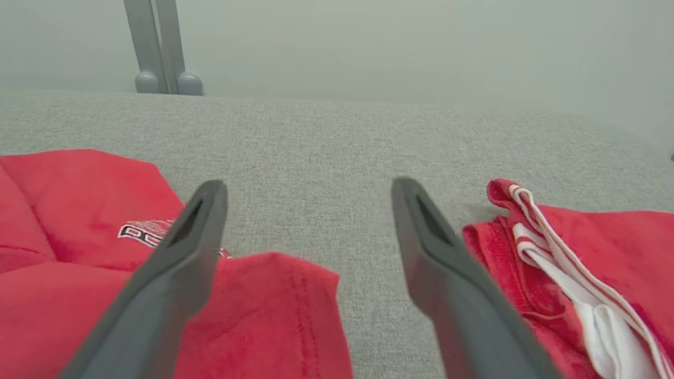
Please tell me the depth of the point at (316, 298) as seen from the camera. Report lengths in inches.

Somewhere near 6 inches.

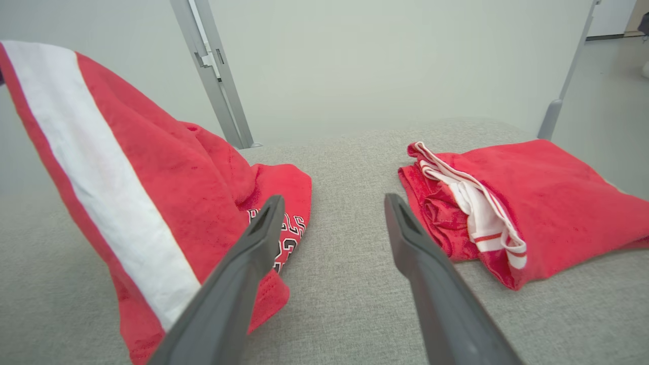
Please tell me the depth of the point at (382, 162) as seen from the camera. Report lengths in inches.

Somewhere near 13 inches.

